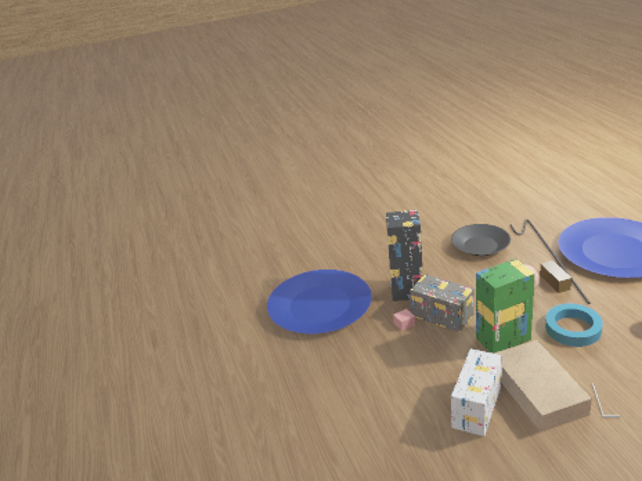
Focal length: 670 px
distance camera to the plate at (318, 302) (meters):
1.57
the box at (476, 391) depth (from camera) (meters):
1.17
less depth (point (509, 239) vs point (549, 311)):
point (549, 311)
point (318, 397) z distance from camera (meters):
1.32
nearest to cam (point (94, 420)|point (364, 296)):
point (94, 420)
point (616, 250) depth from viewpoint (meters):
1.61
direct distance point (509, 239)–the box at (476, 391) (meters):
0.60
